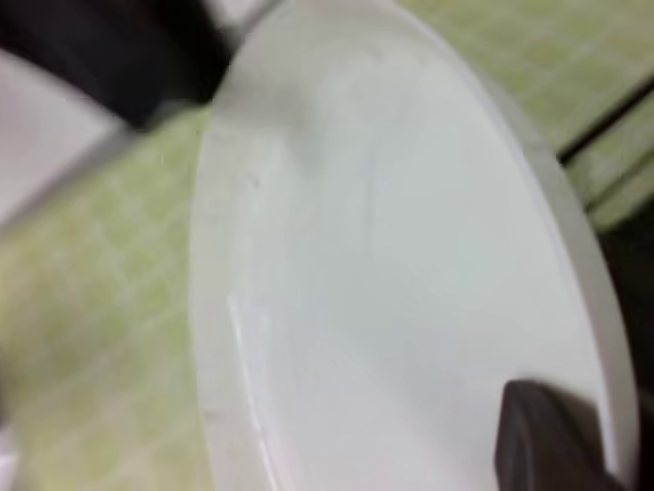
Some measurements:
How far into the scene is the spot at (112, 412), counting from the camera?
Approximately 46.3 cm.
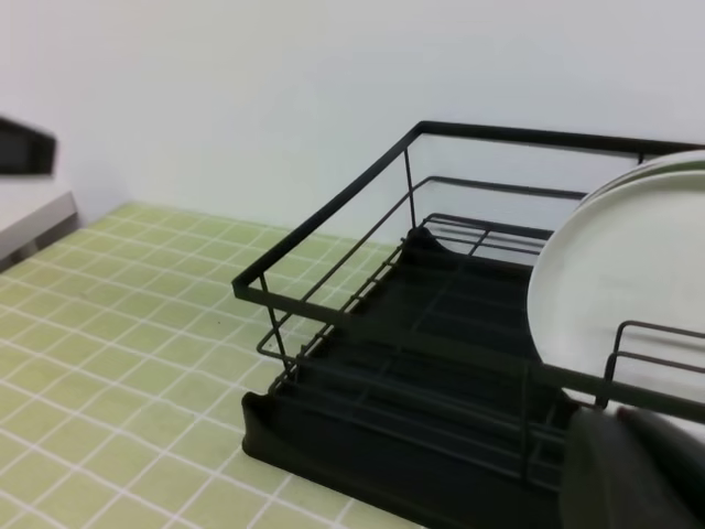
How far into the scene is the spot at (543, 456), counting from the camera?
Approximately 45.8 cm.
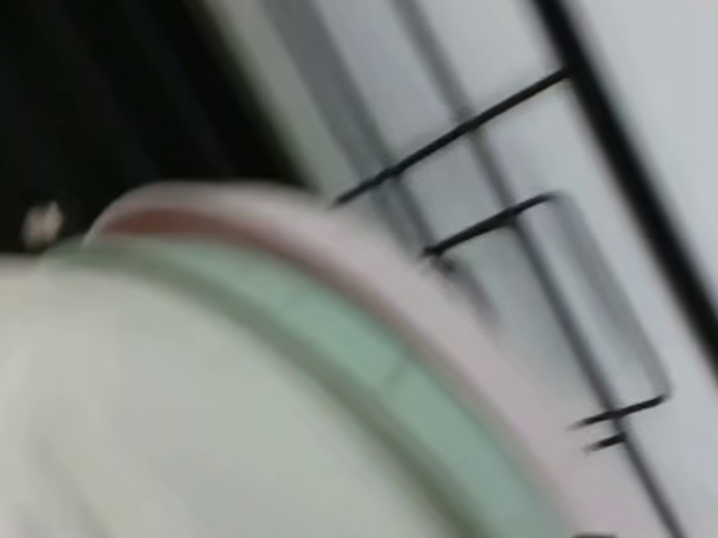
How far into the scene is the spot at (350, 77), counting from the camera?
Approximately 47.3 cm.
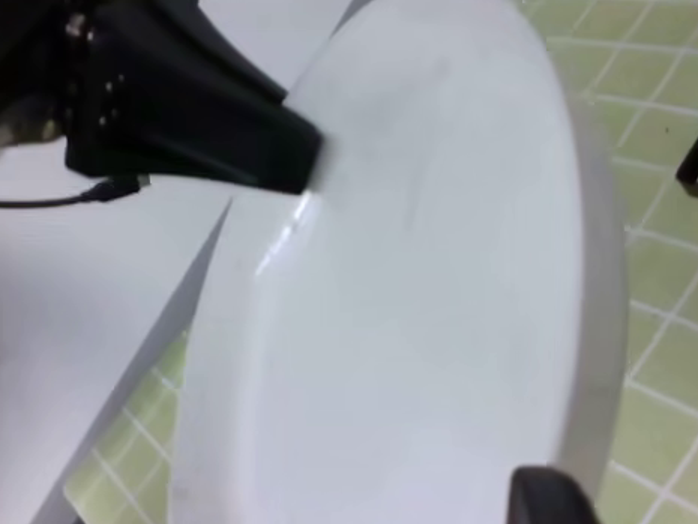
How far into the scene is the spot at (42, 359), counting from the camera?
Approximately 86.4 cm.
